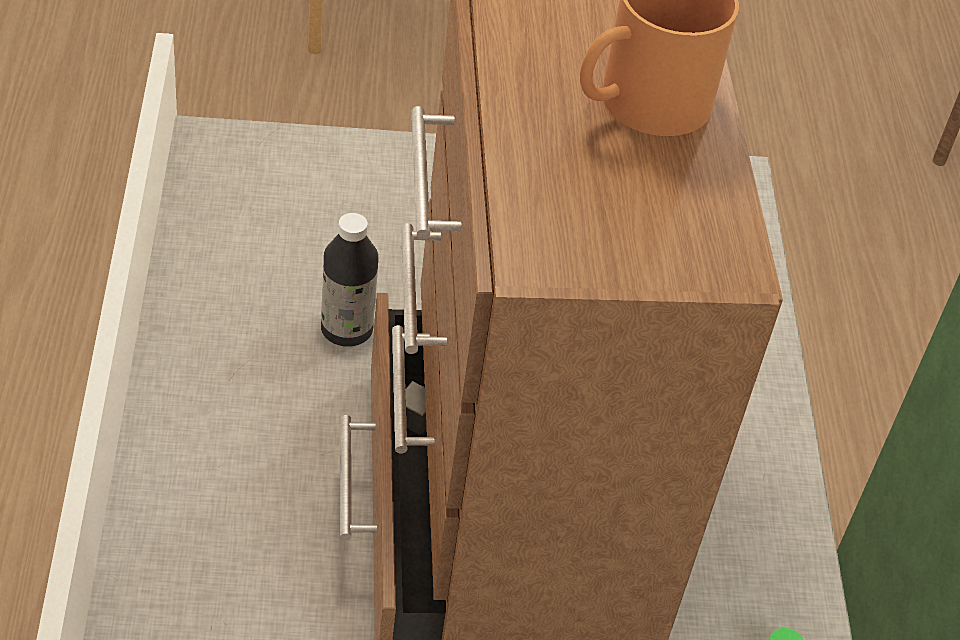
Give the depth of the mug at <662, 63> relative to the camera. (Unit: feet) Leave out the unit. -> 4.2
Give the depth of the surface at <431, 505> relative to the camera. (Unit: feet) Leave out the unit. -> 5.1
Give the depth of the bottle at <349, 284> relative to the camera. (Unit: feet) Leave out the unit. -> 6.0
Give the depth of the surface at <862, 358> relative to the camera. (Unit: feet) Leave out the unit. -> 10.4
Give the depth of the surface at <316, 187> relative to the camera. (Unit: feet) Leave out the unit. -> 6.8
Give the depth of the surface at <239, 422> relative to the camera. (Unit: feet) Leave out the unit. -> 5.9
